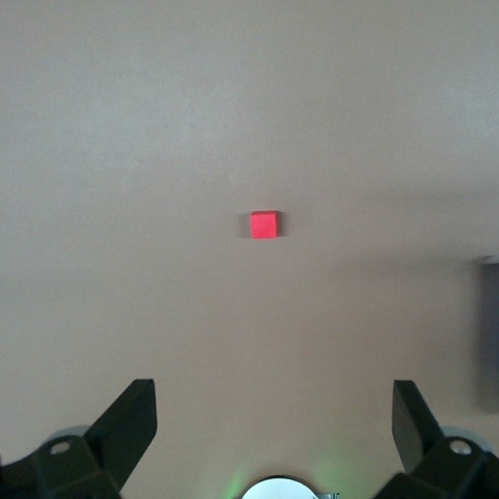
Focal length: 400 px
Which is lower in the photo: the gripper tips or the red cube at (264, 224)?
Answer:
the gripper tips
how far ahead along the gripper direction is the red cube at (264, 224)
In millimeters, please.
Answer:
410 mm
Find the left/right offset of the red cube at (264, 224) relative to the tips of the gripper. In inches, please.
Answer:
left: 1.6 in
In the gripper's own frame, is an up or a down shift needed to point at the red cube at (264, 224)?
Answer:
up
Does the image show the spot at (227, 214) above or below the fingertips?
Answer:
above
